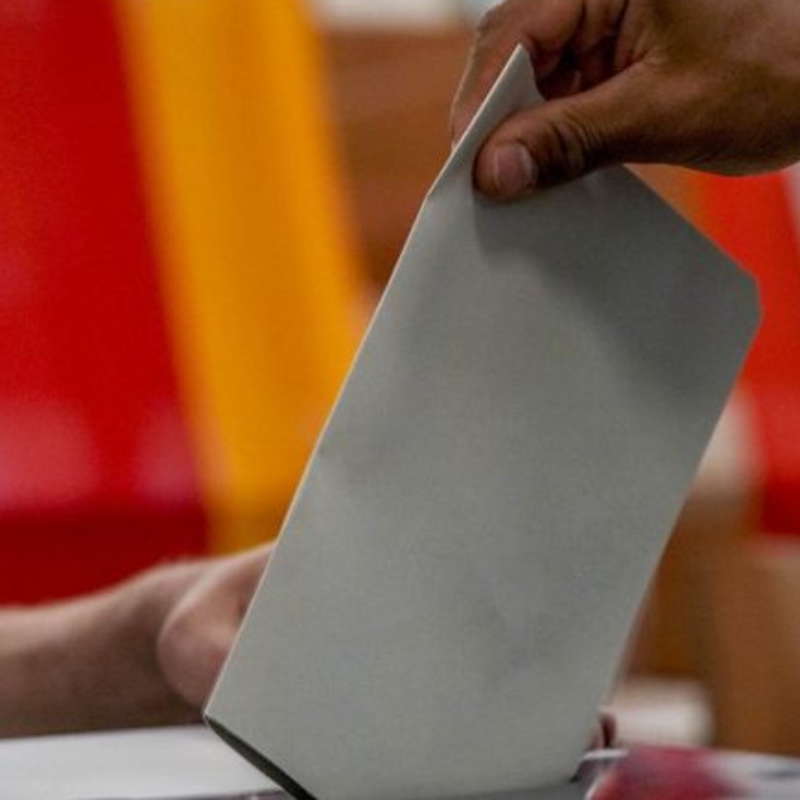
Input: In this picture, how far from the camera is the white ballot envelope seen at (487, 493)? In centimeters, please.
Output: Around 90.6 centimeters.
Input: In this picture, how far from the camera is the spot at pixel (557, 72)? In centimeters, please.
Output: Around 99.4 centimeters.
Input: In this picture, how far from the camera is the spot at pixel (424, 485)? In centimeters, please.
Output: Around 88.9 centimeters.
Input: In this picture, how far from the camera is the spot at pixel (708, 11)? In centimeters, please.
Output: Around 100.1 centimeters.
